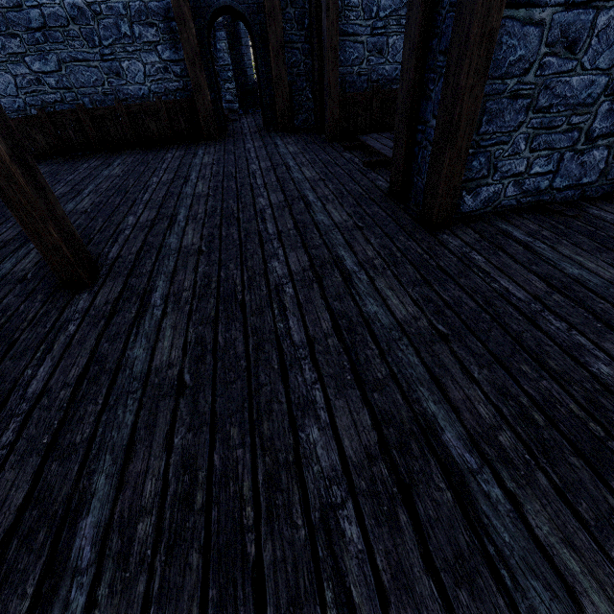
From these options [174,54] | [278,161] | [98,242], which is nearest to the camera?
[98,242]

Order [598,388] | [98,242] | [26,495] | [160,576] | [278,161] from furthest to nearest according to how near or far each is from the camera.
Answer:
[278,161]
[98,242]
[598,388]
[26,495]
[160,576]

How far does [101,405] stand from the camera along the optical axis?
7.00ft

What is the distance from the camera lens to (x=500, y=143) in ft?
11.3

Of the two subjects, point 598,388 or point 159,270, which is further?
point 159,270

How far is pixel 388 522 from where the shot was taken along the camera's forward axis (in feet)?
4.90

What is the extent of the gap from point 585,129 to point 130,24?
934cm

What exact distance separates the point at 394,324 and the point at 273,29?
8659 millimetres

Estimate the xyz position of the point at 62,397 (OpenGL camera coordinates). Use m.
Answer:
(-1.75, -0.65, -2.20)

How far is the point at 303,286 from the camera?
3033 mm

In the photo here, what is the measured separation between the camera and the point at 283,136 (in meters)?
8.42

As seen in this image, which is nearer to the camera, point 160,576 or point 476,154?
point 160,576

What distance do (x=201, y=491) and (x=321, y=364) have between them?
1080mm

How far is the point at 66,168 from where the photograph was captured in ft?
24.4

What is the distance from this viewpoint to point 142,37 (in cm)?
734

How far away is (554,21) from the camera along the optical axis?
2.82 m

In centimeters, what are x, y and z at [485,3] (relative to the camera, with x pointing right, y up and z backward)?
(143, 243, -246)

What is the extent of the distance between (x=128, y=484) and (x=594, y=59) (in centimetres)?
539

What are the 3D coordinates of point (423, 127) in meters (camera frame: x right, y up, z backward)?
(1.43, 2.21, -3.77)

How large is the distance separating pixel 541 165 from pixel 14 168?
17.7 ft

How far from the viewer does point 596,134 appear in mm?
3598

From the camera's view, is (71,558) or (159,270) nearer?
(71,558)

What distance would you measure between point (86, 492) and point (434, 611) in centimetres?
180
